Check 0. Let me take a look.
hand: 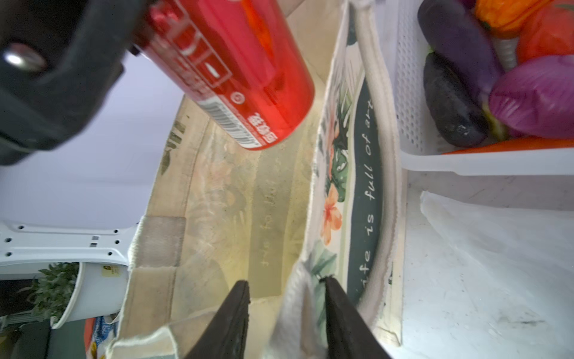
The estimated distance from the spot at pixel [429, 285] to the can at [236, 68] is 11 inches.
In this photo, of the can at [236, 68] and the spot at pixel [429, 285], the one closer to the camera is the can at [236, 68].
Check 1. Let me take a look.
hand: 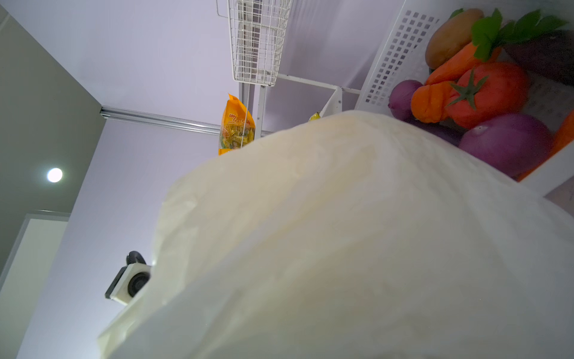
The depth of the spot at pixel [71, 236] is 26 inches.
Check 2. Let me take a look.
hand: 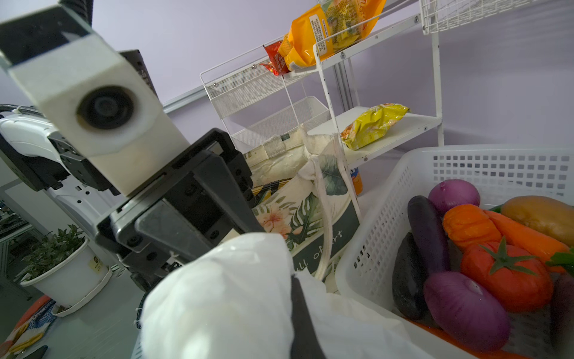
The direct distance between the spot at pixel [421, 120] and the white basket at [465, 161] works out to 4 inches.
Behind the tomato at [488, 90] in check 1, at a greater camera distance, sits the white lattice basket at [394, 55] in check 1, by 6 inches.
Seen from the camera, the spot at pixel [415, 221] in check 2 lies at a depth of 14 inches.
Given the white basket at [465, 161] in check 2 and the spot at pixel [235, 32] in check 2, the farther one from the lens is the spot at pixel [235, 32] in check 2.
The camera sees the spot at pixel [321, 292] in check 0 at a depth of 4 inches.
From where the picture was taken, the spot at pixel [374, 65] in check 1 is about 17 inches away.
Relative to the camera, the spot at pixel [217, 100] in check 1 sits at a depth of 28 inches.
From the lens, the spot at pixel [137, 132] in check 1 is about 32 inches away.
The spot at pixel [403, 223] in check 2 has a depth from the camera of 15 inches.
